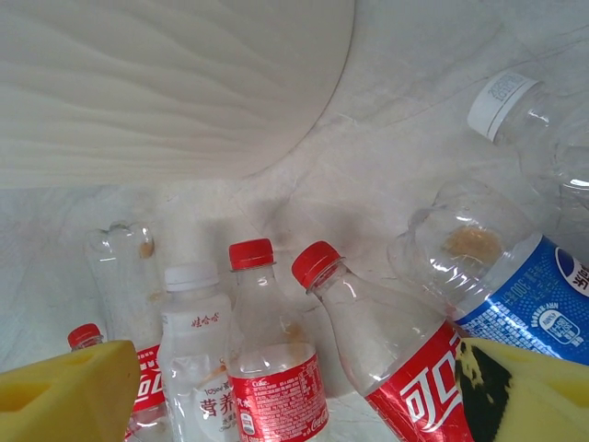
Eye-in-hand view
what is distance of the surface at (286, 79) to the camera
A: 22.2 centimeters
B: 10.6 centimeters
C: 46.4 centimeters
A
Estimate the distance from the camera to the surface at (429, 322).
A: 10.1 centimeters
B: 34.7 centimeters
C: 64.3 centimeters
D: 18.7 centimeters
D
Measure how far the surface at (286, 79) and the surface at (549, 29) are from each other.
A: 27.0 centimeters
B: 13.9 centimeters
B
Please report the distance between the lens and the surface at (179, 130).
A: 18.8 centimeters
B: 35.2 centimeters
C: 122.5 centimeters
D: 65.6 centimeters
A
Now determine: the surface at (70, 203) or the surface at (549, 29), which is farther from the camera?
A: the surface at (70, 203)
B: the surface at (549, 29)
A
